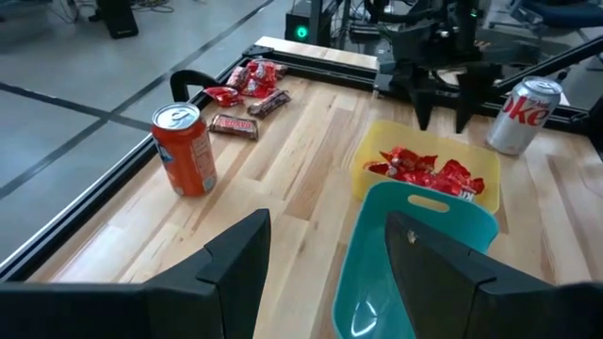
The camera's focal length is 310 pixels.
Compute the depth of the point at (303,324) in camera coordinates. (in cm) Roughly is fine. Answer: 32
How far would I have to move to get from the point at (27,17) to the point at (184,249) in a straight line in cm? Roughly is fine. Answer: 423
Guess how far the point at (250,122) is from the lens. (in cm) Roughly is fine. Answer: 54
